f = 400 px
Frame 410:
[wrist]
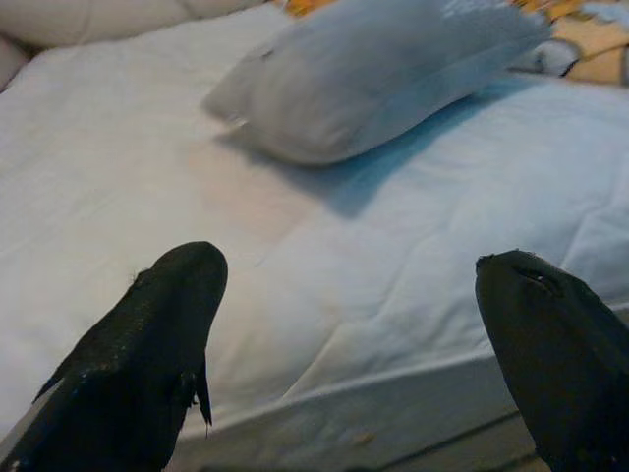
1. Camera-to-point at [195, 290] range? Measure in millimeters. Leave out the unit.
84
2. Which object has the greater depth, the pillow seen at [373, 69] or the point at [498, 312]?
pillow seen at [373, 69]
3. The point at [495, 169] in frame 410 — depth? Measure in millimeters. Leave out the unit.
455
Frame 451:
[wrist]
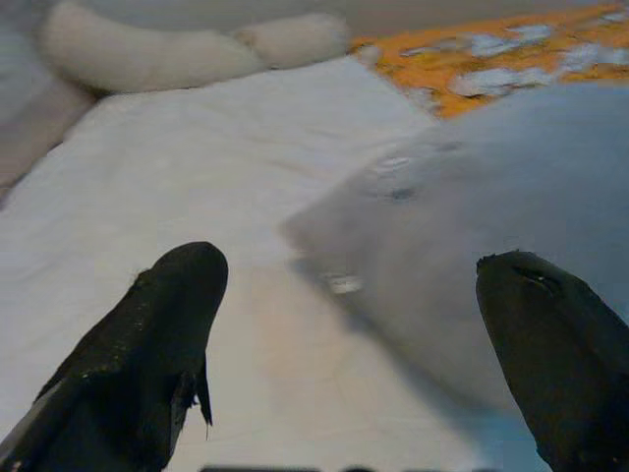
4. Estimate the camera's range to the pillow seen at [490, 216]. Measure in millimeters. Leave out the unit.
239
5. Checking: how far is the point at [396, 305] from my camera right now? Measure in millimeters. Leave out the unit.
256
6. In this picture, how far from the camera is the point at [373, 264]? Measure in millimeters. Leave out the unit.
276
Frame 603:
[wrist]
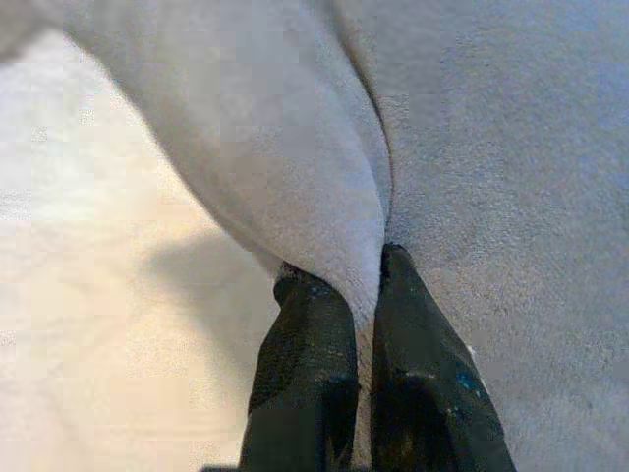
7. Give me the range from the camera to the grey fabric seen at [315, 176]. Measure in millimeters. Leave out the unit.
77
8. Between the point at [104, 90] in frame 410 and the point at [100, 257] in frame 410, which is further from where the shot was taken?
point at [104, 90] in frame 410
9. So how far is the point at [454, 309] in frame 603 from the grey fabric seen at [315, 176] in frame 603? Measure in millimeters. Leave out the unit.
49
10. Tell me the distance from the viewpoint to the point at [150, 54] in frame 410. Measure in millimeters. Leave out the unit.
930
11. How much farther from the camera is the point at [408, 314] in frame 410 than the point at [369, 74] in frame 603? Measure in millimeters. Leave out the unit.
286
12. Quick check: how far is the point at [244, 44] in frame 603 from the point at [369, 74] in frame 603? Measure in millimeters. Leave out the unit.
28
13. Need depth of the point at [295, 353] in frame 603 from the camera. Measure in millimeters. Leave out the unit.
63
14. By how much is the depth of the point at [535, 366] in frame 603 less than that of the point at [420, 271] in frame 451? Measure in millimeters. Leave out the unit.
149
